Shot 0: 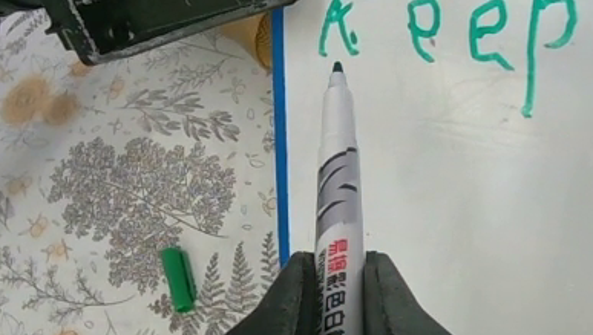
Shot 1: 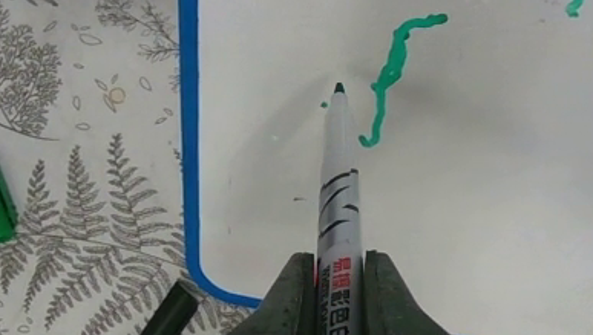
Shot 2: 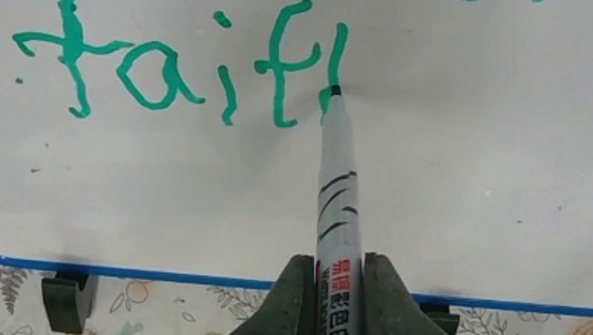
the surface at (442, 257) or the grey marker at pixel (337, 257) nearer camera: The grey marker at pixel (337, 257)
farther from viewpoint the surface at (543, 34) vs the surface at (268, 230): The surface at (268, 230)
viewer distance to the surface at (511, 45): 17.8 centimeters
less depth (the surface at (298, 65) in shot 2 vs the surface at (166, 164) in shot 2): The surface at (298, 65) in shot 2
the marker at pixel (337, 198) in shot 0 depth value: 14.3 centimeters
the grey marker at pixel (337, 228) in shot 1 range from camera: 14.9 centimeters
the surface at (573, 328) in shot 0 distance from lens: 25.6 centimeters
